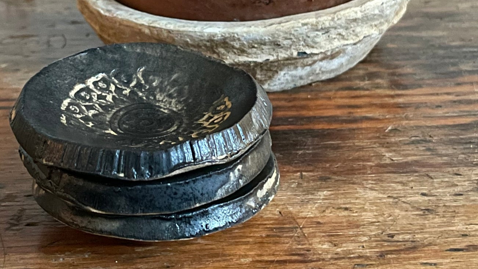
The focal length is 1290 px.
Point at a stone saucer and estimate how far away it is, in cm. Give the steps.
Pixel: (262, 39)
Endpoints: (88, 22), (388, 28)
Size in the image = sqrt((388 - 88)**2 + (28 - 22)**2) = 300 px
True size ~ 12.3 cm
Distance from the camera = focal length * true size / size in the image = 1290 * 12.3 / 300 = 52.9 cm
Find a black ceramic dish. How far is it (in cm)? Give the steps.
Pixel: (138, 111)
Endpoints: (10, 115), (270, 109)
Size in the image = sqrt((270 - 10)**2 + (115 - 109)**2) = 260 px
True size ~ 9.2 cm
Distance from the camera = focal length * true size / size in the image = 1290 * 9.2 / 260 = 45.6 cm
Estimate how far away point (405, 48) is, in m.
0.57
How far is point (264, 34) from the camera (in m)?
0.51
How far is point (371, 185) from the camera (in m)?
0.48
